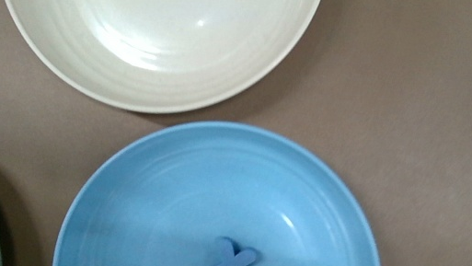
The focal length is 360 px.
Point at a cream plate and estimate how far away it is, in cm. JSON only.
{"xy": [148, 37], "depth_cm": 22.4}
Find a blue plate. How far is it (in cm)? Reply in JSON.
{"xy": [148, 221], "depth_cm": 22.6}
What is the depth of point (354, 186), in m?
0.226
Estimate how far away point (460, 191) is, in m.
0.224
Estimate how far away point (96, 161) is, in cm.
23.2
